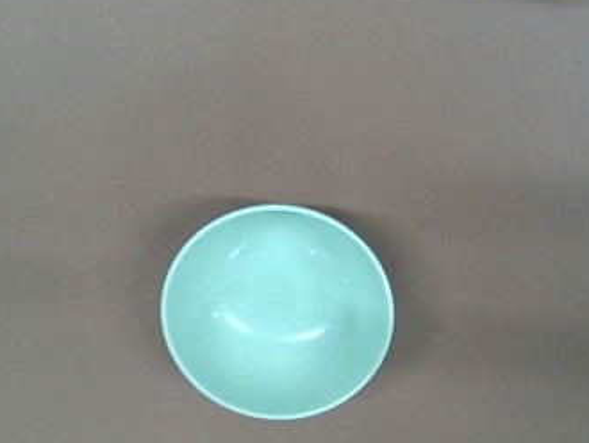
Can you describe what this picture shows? A single shiny, pale mint-green bowl, seen from above, sits empty on a plain brownish-grey surface.
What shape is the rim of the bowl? The rim of the bowl is round.
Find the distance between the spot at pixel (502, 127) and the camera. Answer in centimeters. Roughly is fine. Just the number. 42
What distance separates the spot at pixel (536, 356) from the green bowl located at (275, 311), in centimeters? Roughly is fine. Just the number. 18
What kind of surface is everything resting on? A plain, brownish-grey surface
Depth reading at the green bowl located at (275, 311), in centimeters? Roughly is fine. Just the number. 45
